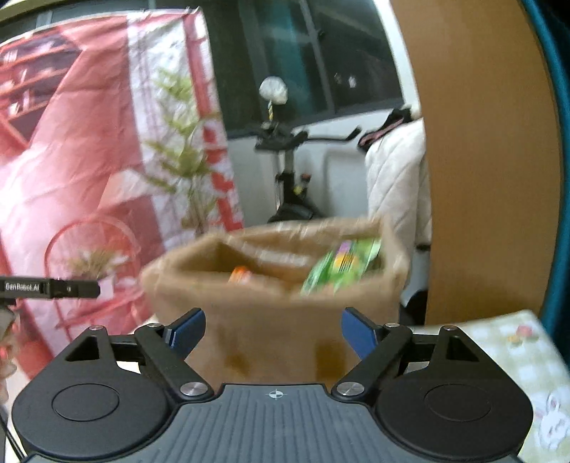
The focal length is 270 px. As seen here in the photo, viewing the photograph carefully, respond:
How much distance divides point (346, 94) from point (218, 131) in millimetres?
765

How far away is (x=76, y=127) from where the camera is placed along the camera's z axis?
0.696 meters

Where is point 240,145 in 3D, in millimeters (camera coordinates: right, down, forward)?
(-214, -639, 1551)

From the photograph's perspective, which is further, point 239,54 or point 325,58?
point 239,54

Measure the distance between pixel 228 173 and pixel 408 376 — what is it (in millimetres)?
1179

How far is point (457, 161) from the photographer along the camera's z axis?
1.410 ft

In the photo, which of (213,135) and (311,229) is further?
(213,135)

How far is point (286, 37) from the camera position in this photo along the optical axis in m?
1.413

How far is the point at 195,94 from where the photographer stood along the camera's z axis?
983mm

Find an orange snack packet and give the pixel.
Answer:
(239, 274)

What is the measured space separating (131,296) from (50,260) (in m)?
0.370

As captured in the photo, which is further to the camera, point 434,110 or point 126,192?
point 126,192

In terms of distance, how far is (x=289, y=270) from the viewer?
1.390ft

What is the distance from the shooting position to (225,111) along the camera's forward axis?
5.131 feet

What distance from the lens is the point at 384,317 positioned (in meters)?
0.198

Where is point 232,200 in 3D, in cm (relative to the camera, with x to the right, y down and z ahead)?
(-19.5, -22.0, 118.5)

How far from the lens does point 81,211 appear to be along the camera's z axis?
2.546 ft

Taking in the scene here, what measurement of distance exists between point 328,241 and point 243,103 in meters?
1.618
